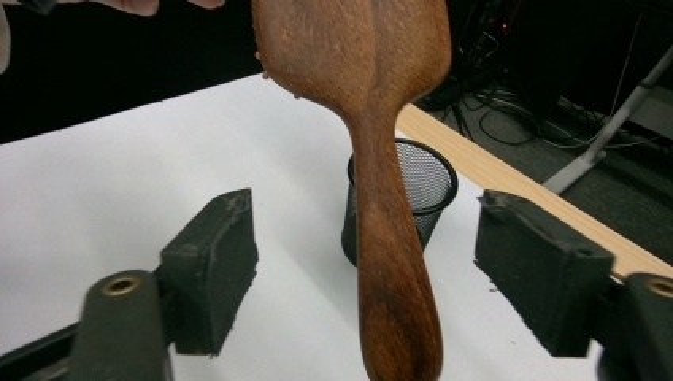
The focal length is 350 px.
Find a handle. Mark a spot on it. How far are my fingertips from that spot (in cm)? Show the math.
Where the fingertips would meet: pixel (363, 210), depth ≈ 11.2 cm
Handle: pixel (400, 330), depth ≈ 12.0 cm
Forward = object depth - fingertip depth = 12.0 - 11.2 = 0.8 cm
Right of the fingertips ≈ 1.4 cm
Down from the fingertips ≈ 4.3 cm
Total distance = √(forward² + right² + down²) = √(0.8² + 1.4² + 4.3²) = 4.6 cm
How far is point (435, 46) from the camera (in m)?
0.134
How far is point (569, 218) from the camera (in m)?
0.421
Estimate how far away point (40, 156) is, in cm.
39.5
